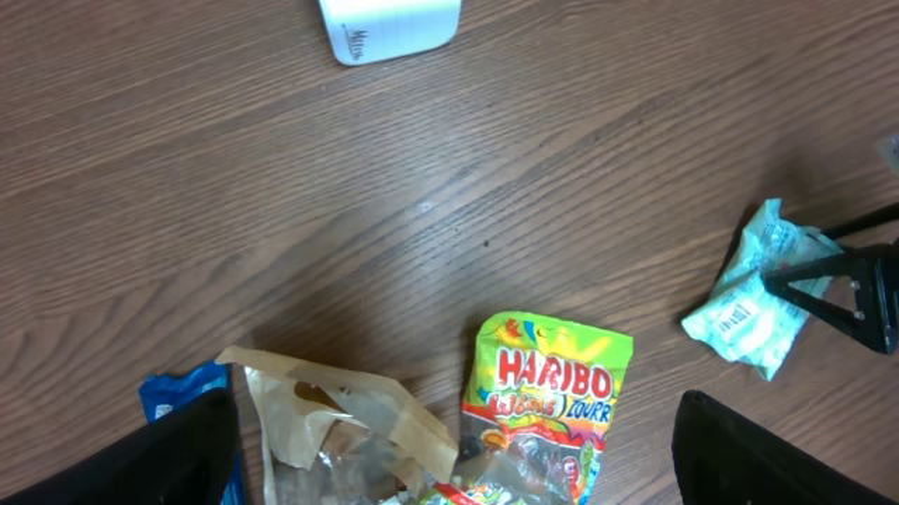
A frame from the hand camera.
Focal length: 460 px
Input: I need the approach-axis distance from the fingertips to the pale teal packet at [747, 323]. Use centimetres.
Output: 21.6 cm forward.
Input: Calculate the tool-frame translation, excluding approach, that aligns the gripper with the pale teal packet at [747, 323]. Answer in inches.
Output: 8.9 in to the right and 5.0 in down.
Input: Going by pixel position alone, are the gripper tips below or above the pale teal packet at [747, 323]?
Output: Below.
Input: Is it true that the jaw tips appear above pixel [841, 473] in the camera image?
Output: Yes.
